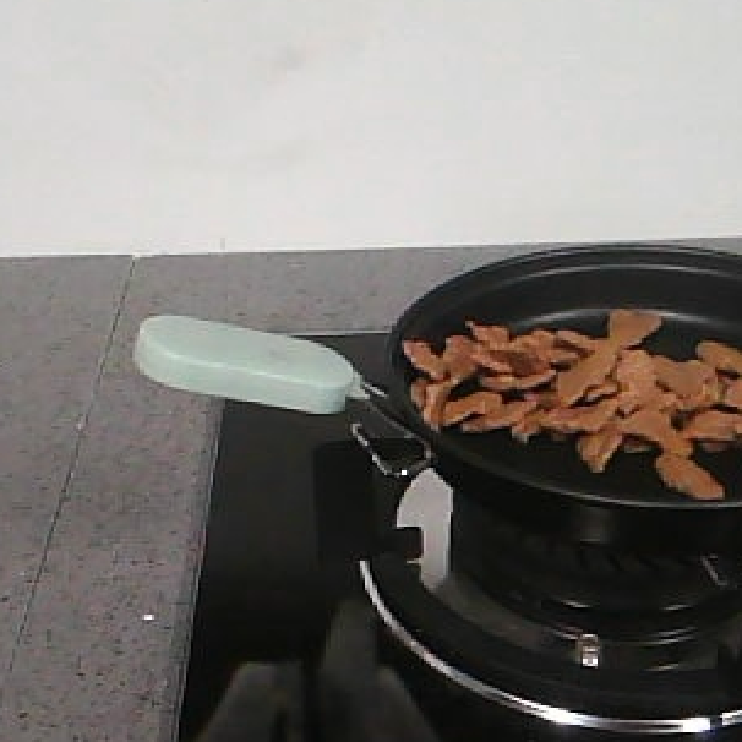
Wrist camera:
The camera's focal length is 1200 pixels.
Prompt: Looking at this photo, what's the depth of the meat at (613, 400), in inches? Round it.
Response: 15 in.

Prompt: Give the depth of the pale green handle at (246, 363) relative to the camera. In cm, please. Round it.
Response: 34 cm.

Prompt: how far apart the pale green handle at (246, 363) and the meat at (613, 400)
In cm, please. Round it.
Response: 12 cm.

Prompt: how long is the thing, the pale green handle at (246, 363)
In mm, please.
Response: 67 mm.

